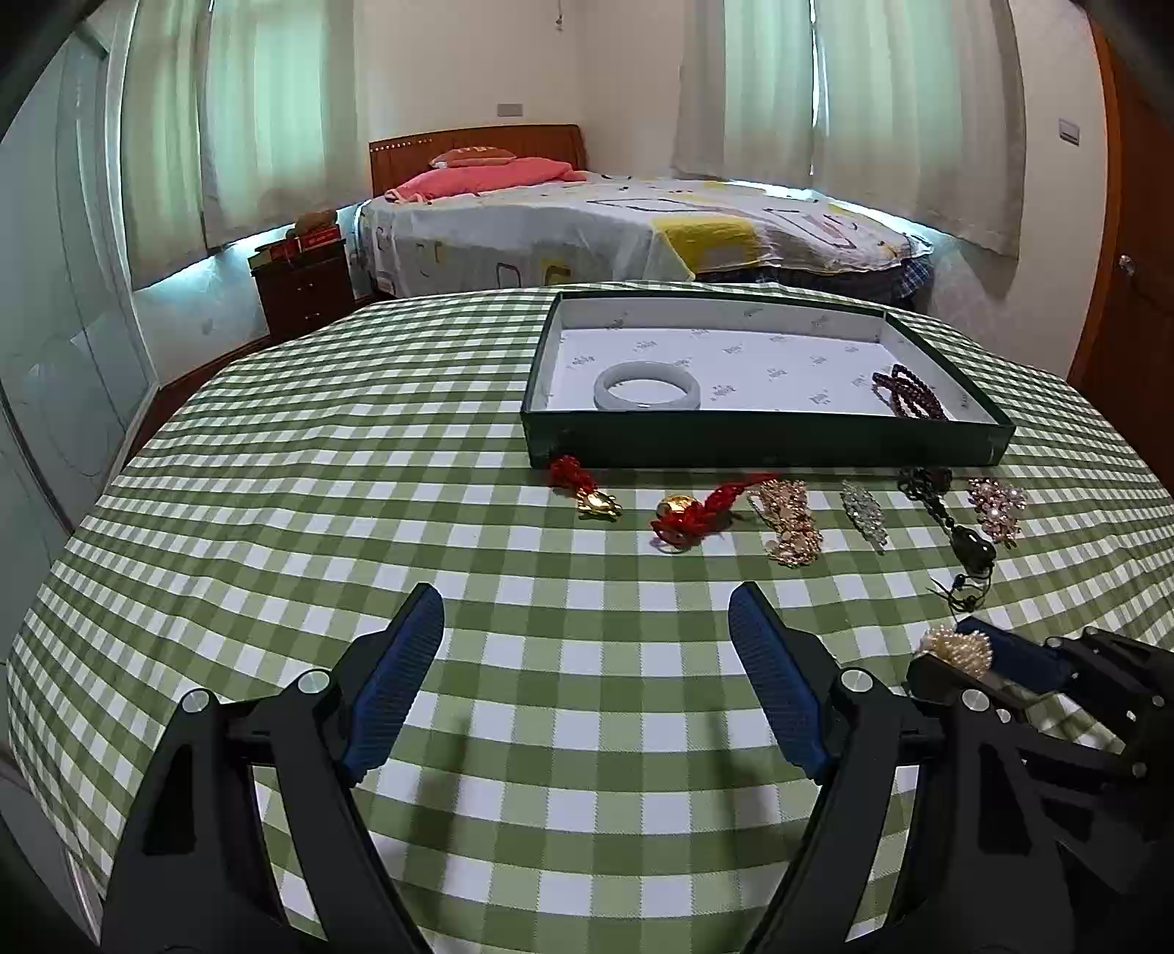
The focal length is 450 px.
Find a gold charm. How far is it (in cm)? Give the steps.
Location: (601, 505)
Endpoints: (577, 500), (621, 507)
Apparent size = √((621 − 577)² + (507 − 500)²) = 45 px
Real size ≈ 2.0 cm
Distance = focal length × real size / apparent size = 450 × 2.0 / 45 = 20.0 cm
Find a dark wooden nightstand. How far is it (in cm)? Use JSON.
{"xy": [307, 293], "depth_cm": 160.3}
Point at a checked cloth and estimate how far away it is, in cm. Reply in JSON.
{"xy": [585, 783], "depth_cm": 11.3}
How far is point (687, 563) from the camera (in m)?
0.181
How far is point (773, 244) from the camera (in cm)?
66.2
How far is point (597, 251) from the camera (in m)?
0.622
